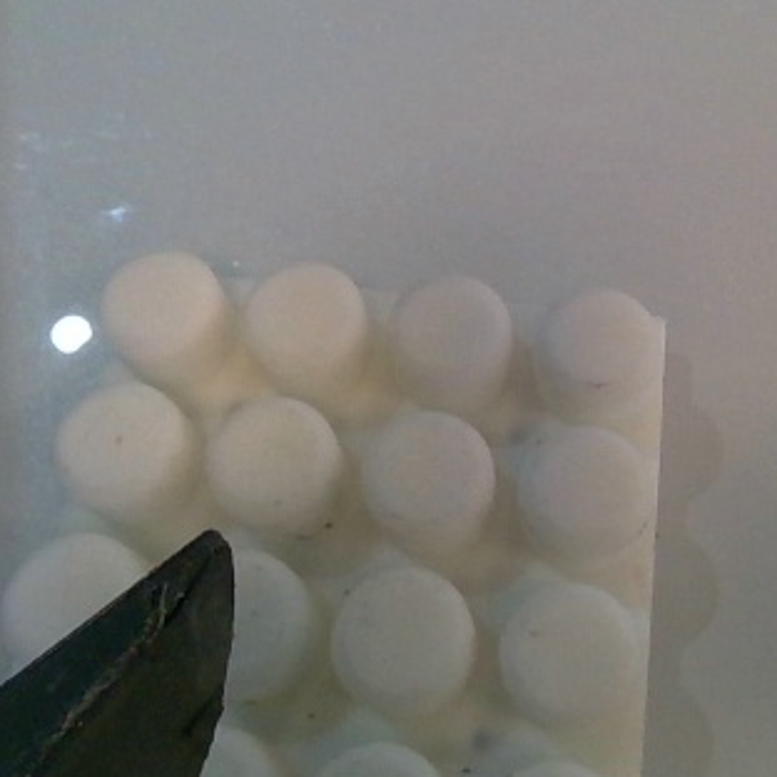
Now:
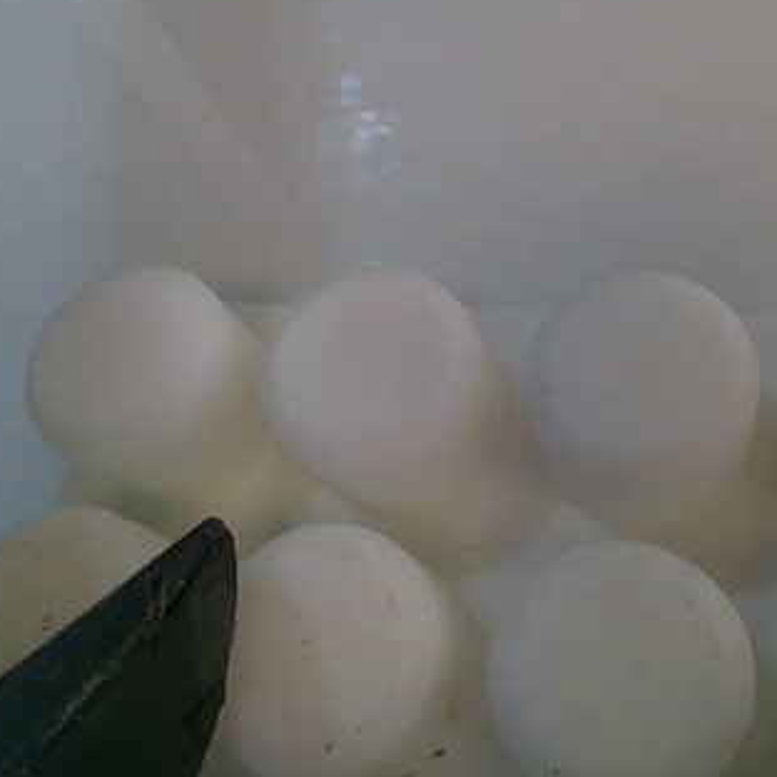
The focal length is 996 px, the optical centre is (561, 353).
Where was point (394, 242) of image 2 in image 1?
[16, 342]
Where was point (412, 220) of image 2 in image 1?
[28, 329]
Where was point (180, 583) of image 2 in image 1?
on the gripper
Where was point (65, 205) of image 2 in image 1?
out of view
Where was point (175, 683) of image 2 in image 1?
on the gripper
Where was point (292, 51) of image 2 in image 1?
out of view
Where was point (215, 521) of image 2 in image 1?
on the gripper
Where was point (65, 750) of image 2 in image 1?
on the gripper
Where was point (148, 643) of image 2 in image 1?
on the gripper
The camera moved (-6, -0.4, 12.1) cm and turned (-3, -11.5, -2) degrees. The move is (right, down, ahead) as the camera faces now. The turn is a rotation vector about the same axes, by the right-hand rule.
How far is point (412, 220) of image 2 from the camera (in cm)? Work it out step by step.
Match in image 1: (28, 329)
Lens distortion: small
Without the rotation = (28, 329) rotated by (3, 11.5, 2) degrees = (264, 267)
Parallax in x = 264 - 412 = -148 px
Pixels from centre = 264 - 561 = -297 px
Depth = (focal length * move right - pixels from centre * move ahead) / parallax = (996 * (-6) - (-297) * 12.1) / (-148) = (-5976 - (-3593.7)) / (-148) = -2382.3 / (-148) = 16.1 cm
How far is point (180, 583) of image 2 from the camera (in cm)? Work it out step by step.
Match in image 1: it moves with the camera, so can't triangulate
Depth: about 8.9 cm
